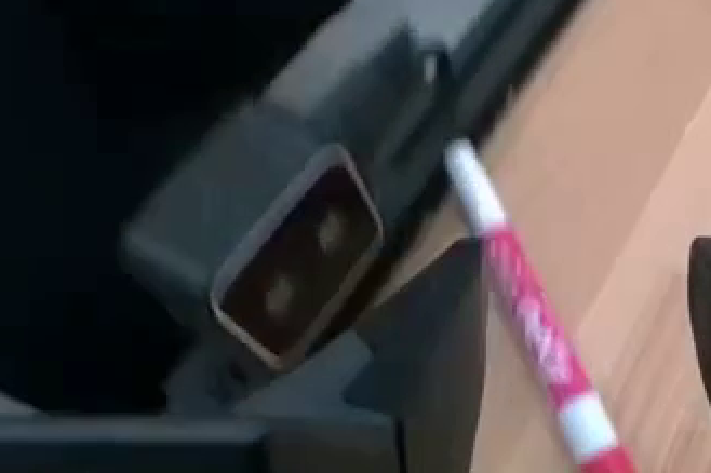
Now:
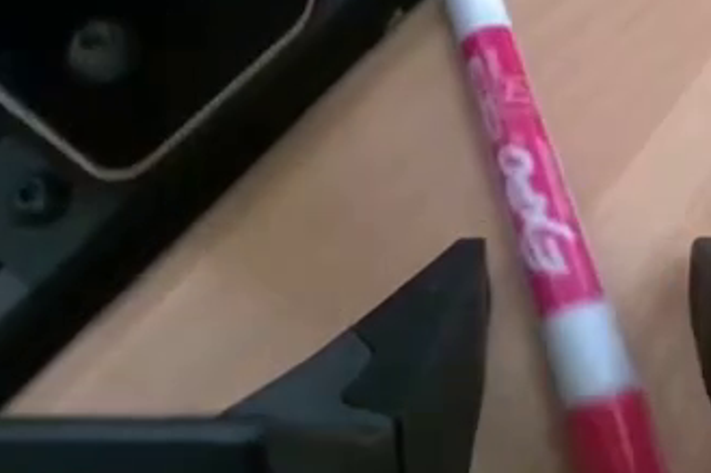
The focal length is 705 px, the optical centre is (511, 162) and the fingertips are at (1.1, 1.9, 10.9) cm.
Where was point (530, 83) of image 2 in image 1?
[529, 258]
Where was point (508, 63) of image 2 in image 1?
[515, 251]
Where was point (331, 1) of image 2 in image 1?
[385, 227]
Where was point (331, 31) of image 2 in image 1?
[388, 246]
